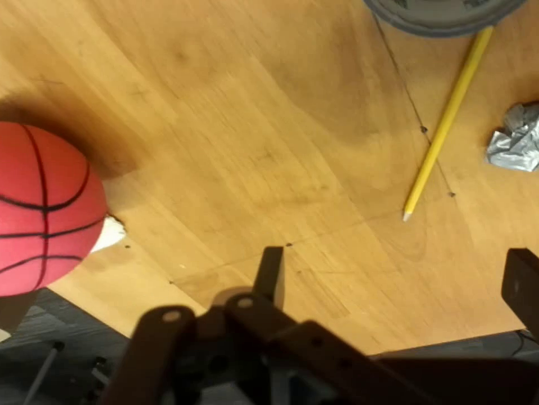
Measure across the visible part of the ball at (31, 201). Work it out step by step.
Actual size: about 11.1 cm
Edge pixels: (31, 126), (31, 290)
Apparent size = 290 - 126 = 164 px
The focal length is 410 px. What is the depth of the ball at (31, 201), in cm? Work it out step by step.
Distance = focal length * actual size / apparent size = 410 * 11.1 / 164 = 27.8 cm
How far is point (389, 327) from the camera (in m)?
0.476
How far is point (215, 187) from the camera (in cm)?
34.2
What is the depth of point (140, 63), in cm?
27.0
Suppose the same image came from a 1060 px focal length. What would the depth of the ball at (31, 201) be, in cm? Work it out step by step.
Distance = focal length * actual size / apparent size = 1060 * 11.1 / 164 = 71.7 cm
